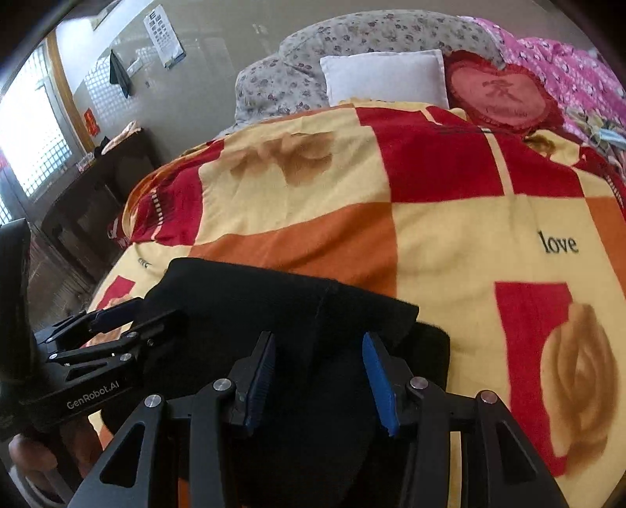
Is pixel <203, 129> farther from the camera than pixel <481, 113>, or is it the other way around? Pixel <203, 129>.
depth of pixel <166, 153>
Give it in inches. Approximately 53.1 inches.
Distance of pixel <482, 315> from the lens? Give it in inches. Approximately 5.5 inches.
At what distance from the camera does pixel <484, 269> appear? Give it in inches. Approximately 6.3 inches.
Which object lies further away from the lens, pixel <198, 167> or pixel <466, 328>? Pixel <198, 167>.
